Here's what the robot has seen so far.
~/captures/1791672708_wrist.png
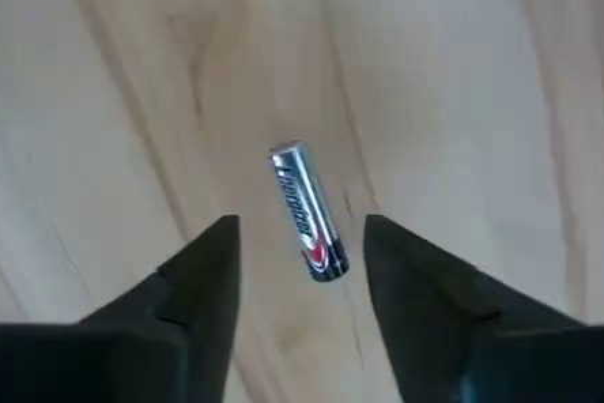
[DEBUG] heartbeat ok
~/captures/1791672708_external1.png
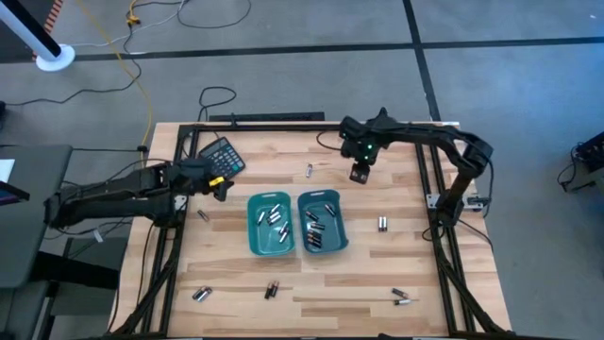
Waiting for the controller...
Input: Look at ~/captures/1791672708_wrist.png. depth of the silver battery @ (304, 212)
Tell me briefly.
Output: The distance from the camera to the silver battery @ (304, 212) is 6.1 inches.
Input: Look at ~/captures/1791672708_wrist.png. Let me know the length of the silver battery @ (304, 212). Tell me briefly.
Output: In the real world, the longest dimension of the silver battery @ (304, 212) is about 2.0 inches.
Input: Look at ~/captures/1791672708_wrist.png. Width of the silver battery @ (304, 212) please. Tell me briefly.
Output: To grasp the silver battery @ (304, 212), the gripper must open about 0.5 inches.
